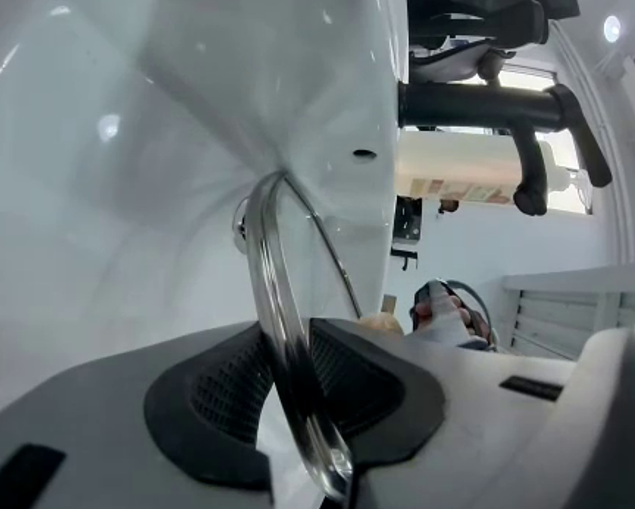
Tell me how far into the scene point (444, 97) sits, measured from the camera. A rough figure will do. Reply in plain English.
Around 0.15 m.
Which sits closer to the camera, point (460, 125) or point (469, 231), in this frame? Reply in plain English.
The closer one is point (460, 125).
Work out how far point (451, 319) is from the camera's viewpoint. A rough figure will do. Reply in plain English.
Point (451, 319) sits about 0.19 m away.
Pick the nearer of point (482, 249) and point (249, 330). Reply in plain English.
I'd say point (249, 330).
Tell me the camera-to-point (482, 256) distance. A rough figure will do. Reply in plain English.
3.13 m from the camera.
